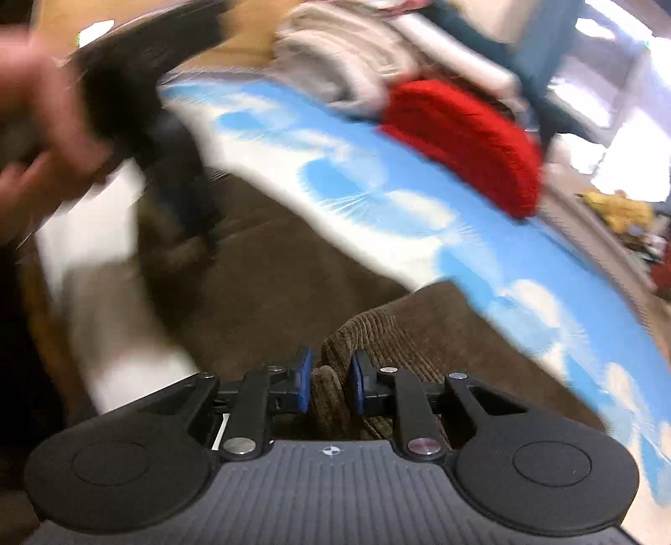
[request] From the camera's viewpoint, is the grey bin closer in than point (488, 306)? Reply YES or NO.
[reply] I don't see a grey bin.
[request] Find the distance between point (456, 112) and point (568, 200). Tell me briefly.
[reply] That's roughly 71.8 cm.
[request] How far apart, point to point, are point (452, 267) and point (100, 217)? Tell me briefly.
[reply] They're about 51.1 cm apart.
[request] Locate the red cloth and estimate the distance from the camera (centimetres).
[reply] (466, 142), 75.4 cm
